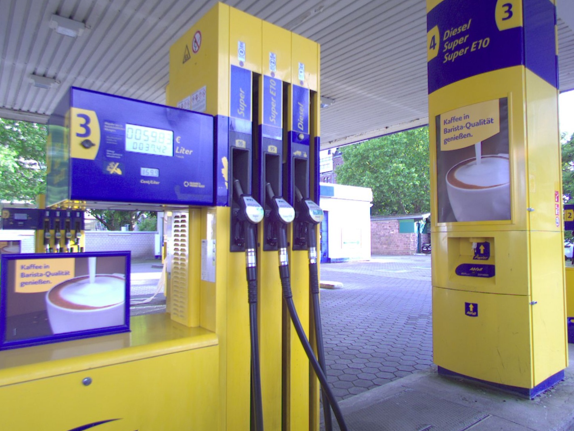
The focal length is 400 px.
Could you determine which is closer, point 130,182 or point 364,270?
point 130,182

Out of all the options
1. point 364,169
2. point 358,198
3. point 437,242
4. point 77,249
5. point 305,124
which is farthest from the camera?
point 364,169

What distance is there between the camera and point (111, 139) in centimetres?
140

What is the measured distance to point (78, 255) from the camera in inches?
308

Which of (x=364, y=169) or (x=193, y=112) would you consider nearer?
(x=193, y=112)

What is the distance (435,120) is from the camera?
3.79 metres

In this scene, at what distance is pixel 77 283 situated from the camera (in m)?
7.86

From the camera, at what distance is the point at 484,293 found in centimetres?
1072

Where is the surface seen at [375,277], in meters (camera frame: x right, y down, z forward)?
(3.33, 2.24, 15.02)

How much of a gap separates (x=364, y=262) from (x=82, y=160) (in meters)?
22.8

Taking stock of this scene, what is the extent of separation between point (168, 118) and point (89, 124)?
28 centimetres

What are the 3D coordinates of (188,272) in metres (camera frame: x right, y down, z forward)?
(-2.13, 1.18, 8.68)

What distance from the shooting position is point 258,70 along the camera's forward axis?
148 centimetres

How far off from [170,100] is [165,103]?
0.08 ft

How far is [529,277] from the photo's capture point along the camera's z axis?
15.9m

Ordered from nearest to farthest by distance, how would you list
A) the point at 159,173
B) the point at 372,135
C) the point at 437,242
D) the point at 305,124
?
1. the point at 159,173
2. the point at 305,124
3. the point at 437,242
4. the point at 372,135

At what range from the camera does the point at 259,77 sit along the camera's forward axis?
148 cm

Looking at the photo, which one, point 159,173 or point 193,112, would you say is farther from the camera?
point 159,173

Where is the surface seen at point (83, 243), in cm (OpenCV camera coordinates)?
(-379, 50, 752)

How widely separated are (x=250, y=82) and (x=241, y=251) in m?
19.1

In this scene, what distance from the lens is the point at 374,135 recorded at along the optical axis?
42.4ft

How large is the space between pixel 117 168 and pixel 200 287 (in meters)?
7.91

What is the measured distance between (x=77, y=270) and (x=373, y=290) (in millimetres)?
7019
